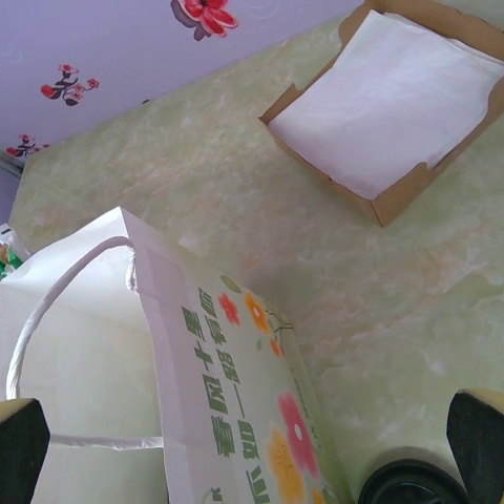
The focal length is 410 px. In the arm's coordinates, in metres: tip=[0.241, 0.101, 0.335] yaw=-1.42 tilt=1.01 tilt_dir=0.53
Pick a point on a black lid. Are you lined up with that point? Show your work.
Black lid: pixel (410, 480)
Spot straight below the gripper: (443, 442)
Offset right in the picture ≈ -0.026 m
Offset up in the picture ≈ -0.027 m
Picture right, in the arm's axes = (cos(yaw), sin(yaw)) = (cos(-1.42), sin(-1.42)) = (0.150, -0.989)
Picture up, in the arm's axes = (-sin(yaw), cos(yaw)) = (0.989, 0.150)
Move = offset right × picture right + offset up × picture up = -0.026 × (0.150, -0.989) + (-0.027) × (0.989, 0.150) = (-0.031, 0.022) m
Target = tip + move = (0.241, 0.101) + (-0.031, 0.022) = (0.210, 0.123) m
Distance to move = √((-0.031)² + 0.022²) = 0.038 m
Lined up (within 0.02 m)? 0.038 ≥ 0.02, so no
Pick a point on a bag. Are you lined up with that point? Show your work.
Bag: pixel (153, 345)
Spot straight below the gripper: (443, 442)
Offset right in the picture ≈ -0.085 m
Offset up in the picture ≈ 0.039 m
Picture right, in the arm's axes = (cos(yaw), sin(yaw)) = (cos(-1.42), sin(-1.42)) = (0.150, -0.989)
Picture up, in the arm's axes = (-sin(yaw), cos(yaw)) = (0.989, 0.150)
Move = offset right × picture right + offset up × picture up = -0.085 × (0.150, -0.989) + 0.039 × (0.989, 0.150) = (0.026, 0.090) m
Target = tip + move = (0.241, 0.101) + (0.026, 0.090) = (0.267, 0.191) m
Distance to move = √(0.026² + 0.090²) = 0.094 m
Lined up (within 0.02 m)? 0.094 ≥ 0.02, so no
